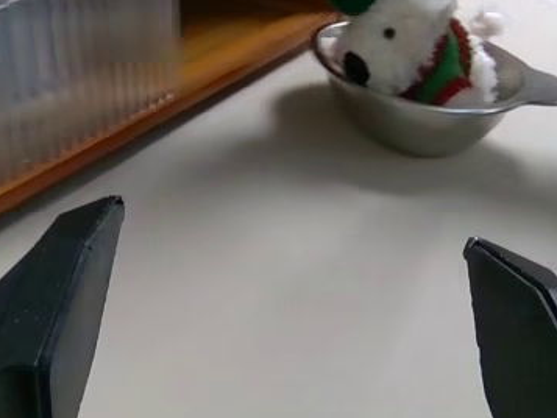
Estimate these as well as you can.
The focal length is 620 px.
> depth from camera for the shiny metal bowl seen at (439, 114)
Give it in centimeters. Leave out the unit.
32.4
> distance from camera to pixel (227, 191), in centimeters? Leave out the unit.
30.8
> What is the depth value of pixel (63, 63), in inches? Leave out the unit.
10.5
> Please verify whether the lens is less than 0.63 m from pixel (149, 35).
Yes
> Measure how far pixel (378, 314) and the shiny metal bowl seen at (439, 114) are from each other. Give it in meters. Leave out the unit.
0.128
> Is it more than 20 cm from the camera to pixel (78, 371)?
No
